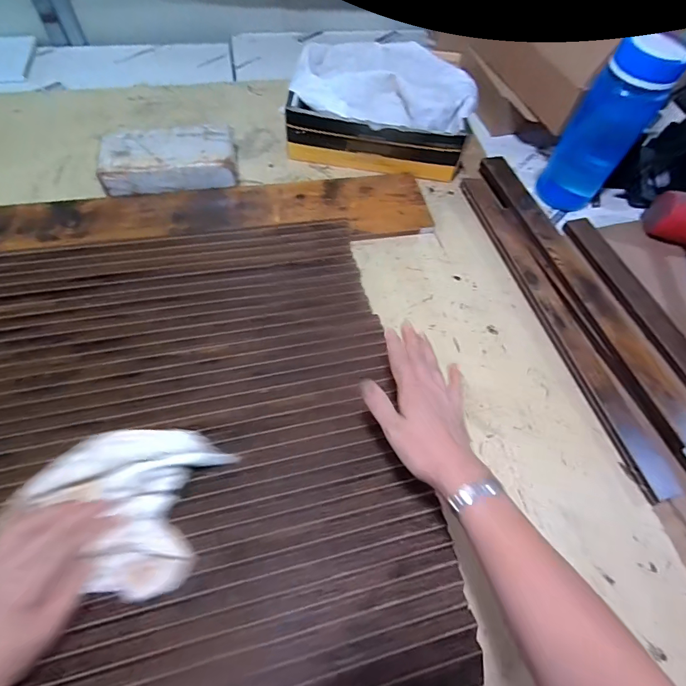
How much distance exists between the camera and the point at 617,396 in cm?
54.3

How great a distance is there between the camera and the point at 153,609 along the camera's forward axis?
14.28 inches

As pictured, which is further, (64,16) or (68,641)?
(64,16)

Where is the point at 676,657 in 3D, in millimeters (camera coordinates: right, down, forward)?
(340, 320, 414)

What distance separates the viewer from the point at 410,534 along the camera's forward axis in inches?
16.14

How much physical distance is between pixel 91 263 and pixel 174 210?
159 millimetres

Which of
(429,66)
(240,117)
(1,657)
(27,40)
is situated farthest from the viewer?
(27,40)

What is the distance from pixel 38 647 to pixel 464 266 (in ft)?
2.170

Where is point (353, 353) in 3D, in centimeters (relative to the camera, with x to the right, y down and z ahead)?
(1.4, 1.3, 51.5)

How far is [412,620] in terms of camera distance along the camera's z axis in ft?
1.247

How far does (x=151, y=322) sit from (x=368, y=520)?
0.357 metres

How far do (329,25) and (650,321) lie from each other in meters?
1.047

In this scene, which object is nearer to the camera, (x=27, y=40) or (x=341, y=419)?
(x=341, y=419)

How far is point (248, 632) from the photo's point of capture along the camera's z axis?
14.26 inches

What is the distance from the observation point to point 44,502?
38.2 centimetres

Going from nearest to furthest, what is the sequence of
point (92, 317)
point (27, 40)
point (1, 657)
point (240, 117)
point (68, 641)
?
1. point (1, 657)
2. point (68, 641)
3. point (92, 317)
4. point (240, 117)
5. point (27, 40)

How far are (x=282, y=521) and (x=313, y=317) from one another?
24.9 cm

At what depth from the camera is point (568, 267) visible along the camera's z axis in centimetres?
64.4

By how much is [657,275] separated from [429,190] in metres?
0.421

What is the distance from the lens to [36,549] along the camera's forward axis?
35.0 cm

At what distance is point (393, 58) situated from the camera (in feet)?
2.400

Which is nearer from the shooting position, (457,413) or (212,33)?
(457,413)

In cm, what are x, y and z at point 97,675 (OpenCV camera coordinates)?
(-20.6, 27.9, 34.1)
